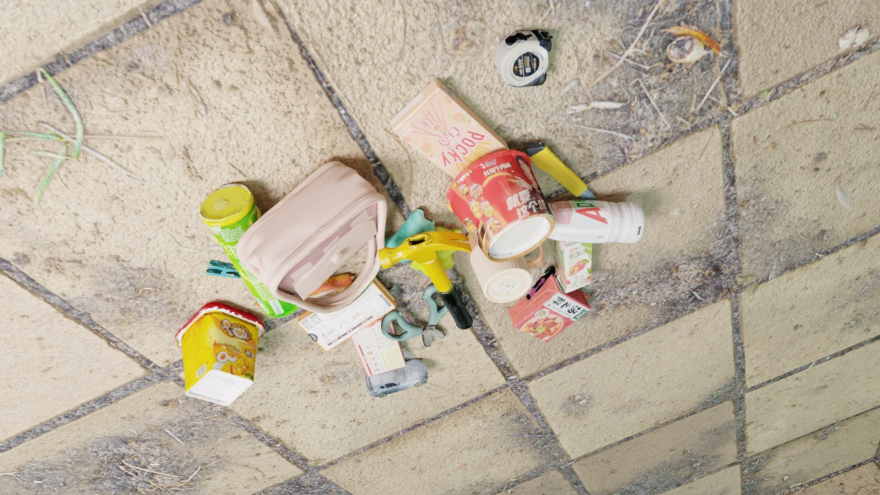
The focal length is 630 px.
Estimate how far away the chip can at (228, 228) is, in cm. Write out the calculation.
Opposite edges: (216, 189), (295, 311)
Real size parallel to the image plane: about 20.6 cm
Size in the image = sqrt((295 - 216)^2 + (311 - 189)^2) = 145 px
Depth = focal length * real size / size in the image = 630 * 20.6 / 145 = 89.5 cm
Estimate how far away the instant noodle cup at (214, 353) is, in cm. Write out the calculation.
Opposite edges: (220, 302), (221, 405)
Real size parallel to the image plane: about 16.1 cm
Size in the image = sqrt((221 - 220)^2 + (405 - 302)^2) = 103 px
Depth = focal length * real size / size in the image = 630 * 16.1 / 103 = 98.5 cm
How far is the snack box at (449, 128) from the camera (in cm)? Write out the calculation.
Opposite edges: (431, 81), (506, 149)
Real size parallel to the image plane: about 13.6 cm
Size in the image = sqrt((506 - 431)^2 + (149 - 81)^2) = 101 px
Depth = focal length * real size / size in the image = 630 * 13.6 / 101 = 84.8 cm
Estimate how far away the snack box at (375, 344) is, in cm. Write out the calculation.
Opposite edges: (369, 324), (388, 371)
Real size parallel to the image plane: about 9.2 cm
Size in the image = sqrt((388 - 369)^2 + (371 - 324)^2) = 51 px
Depth = focal length * real size / size in the image = 630 * 9.2 / 51 = 113.6 cm
